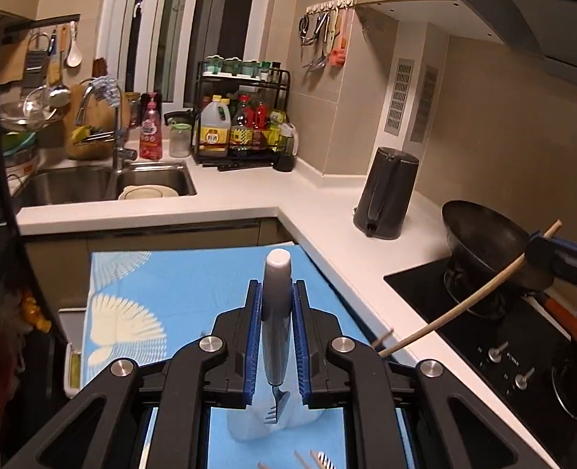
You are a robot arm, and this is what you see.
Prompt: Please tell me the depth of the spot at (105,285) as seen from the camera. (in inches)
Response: 20.5 inches

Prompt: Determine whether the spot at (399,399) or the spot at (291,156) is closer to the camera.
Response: The spot at (399,399)

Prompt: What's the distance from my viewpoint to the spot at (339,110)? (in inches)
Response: 37.2 inches

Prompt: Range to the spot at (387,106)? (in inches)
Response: 38.9 inches

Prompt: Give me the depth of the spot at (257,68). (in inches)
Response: 42.2 inches

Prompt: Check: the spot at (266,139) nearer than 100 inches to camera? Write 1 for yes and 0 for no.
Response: 1

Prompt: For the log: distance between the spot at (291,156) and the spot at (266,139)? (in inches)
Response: 6.0 inches

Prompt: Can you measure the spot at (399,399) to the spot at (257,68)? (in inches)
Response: 49.6 inches

